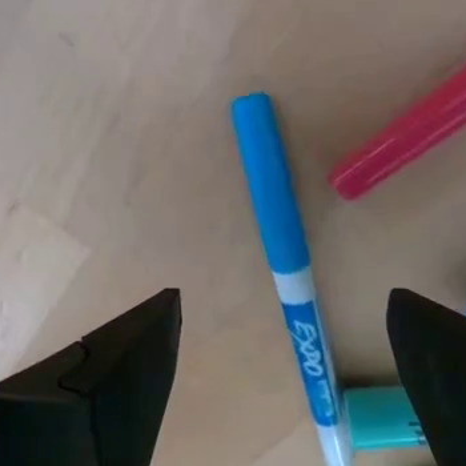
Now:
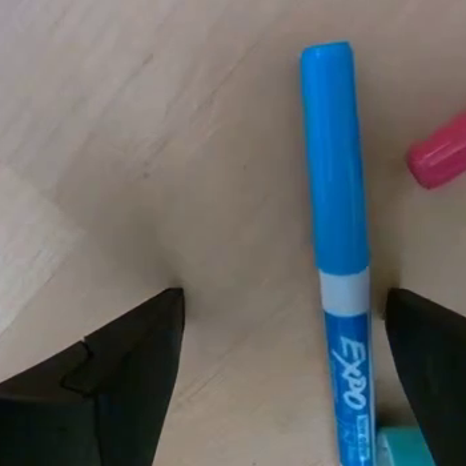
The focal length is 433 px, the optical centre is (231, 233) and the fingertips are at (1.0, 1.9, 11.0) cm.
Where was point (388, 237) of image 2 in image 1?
[329, 238]
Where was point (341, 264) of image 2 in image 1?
[286, 265]
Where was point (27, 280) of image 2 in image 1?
[51, 289]
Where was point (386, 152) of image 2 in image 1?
[316, 172]
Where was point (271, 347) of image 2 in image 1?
[247, 329]
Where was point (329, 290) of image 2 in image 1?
[281, 285]
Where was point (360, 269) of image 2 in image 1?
[302, 268]
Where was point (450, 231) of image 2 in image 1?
[380, 229]
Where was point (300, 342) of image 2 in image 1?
[270, 324]
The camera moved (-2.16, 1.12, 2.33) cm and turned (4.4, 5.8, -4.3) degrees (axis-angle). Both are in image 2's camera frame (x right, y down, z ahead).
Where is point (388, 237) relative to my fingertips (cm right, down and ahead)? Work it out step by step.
Same point in image 1: (329, 238)
Lens distortion: small
Corrected for the turn = (329, 238) rotated by (-4.4, -5.8, 4.3) degrees = (282, 277)
Disparity in x = 282 - 388 = -106 px
Pixels from centre = 282 - 231 = 51 px
Depth = (focal length × move right - pixels from centre × move ahead) / disparity = (433 × (-2.16) - 51 × 2.33) / (-106) = (-935.28 - 118.83) / (-106) = -1054.11 / (-106) = 9.9 cm
Right of the camera = (x - centre x) × depth / focal length = (388 - 231) × 9.9 / 433 = 3.6 cm
Down from the camera = (y - centre y) × depth / focal length = (237 - 233) × 9.9 / 433 = 0.1 cm
Offset = (right, down, depth) - fingertips = (3.6, 0.1, 9.9) - (1.0, 1.9, 11.0) = (2.6, -1.8, -1.1) cm
Would the fingertips close on that exact spot? no
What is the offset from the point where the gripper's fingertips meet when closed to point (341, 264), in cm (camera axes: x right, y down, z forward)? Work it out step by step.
Same point in image 1: (286, 265)
Lens distortion: small
Corrected for the turn = (286, 265) rotated by (-4.4, -5.8, 4.3) degrees = (238, 301)
Disparity in x = 238 - 341 = -103 px
Pixels from centre = 238 - 231 = 7 px
Depth = (focal length × move right - pixels from centre × move ahead) / disparity = (433 × (-2.16) - 7 × 2.33) / (-103) = (-935.28 - 16.31) / (-103) = -951.59 / (-103) = 9.2 cm
Right of the camera = (x - centre x) × depth / focal length = (341 - 231) × 9.2 / 433 = 2.3 cm
Down from the camera = (y - centre y) × depth / focal length = (264 - 233) × 9.2 / 433 = 0.7 cm
Offset = (right, down, depth) - fingertips = (2.3, 0.7, 9.2) - (1.0, 1.9, 11.0) = (1.3, -1.2, -1.8) cm
Would the fingertips close on that exact spot? maybe
